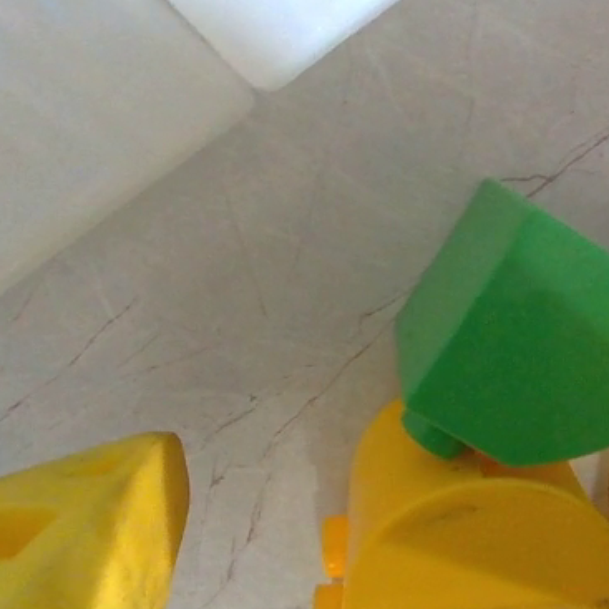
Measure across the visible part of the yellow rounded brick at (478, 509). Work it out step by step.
Physical size ~ 3.5 cm
Opposite edges: (347, 509), (596, 509)
Size in pixels = 596 - 347 = 249 px
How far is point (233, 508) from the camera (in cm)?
11.3
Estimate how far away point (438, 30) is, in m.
0.100
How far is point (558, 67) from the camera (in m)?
0.102
